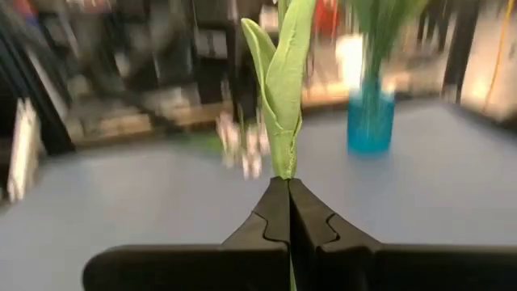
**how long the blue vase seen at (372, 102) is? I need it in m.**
0.100 m

